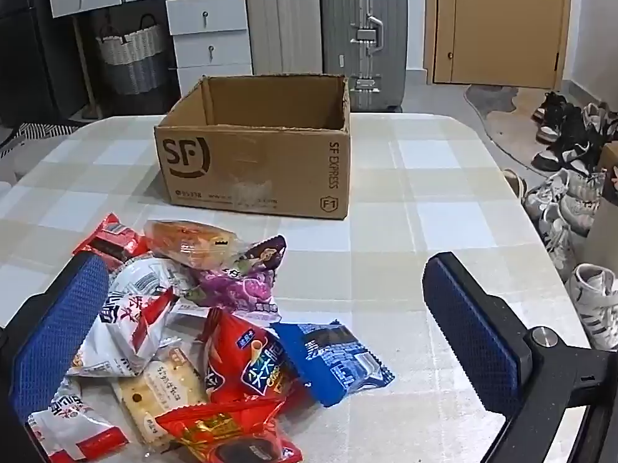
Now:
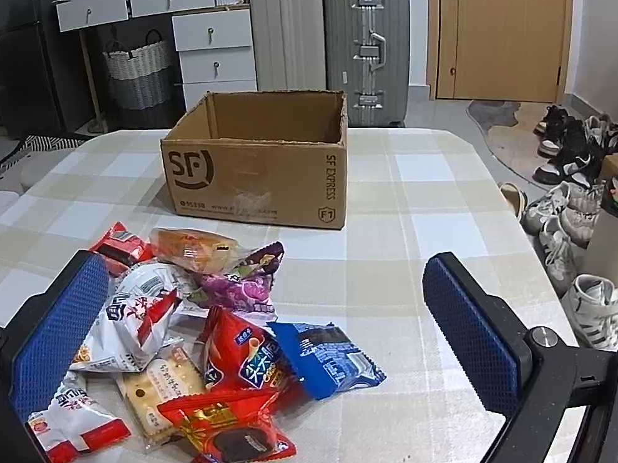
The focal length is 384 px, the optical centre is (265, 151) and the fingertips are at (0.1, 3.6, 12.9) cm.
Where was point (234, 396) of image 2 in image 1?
[237, 406]
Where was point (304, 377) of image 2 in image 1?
[311, 382]
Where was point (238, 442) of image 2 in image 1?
[241, 451]
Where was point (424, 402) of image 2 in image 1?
[434, 403]
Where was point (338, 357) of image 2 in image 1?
[345, 360]
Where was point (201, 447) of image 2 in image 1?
[203, 458]
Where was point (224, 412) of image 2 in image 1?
[228, 423]
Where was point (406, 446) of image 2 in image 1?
[416, 449]
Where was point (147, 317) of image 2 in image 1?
[142, 319]
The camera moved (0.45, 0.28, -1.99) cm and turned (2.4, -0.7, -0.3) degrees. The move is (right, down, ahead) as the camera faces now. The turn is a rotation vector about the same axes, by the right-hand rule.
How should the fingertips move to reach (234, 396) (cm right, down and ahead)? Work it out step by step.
Same point in image 1: (237, 406)
Lens distortion: too large to triangulate
Estimated depth ≈ 18.4 cm
Right of the camera ≈ -1.8 cm
Down from the camera ≈ 13.9 cm
Offset = (right, down, depth) − fingertips = (-1.8, 13.9, 18.4) − (0.1, 3.6, 12.9) = (-1.9, 10.3, 5.5) cm
Between the fingers? no
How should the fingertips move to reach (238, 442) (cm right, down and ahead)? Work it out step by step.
Same point in image 1: (241, 451)
Lens distortion: too large to triangulate
Estimated depth ≈ 17.9 cm
Right of the camera ≈ -1.6 cm
Down from the camera ≈ 17.3 cm
Offset = (right, down, depth) − fingertips = (-1.6, 17.3, 17.9) − (0.1, 3.6, 12.9) = (-1.7, 13.7, 5.0) cm
Between the fingers? no
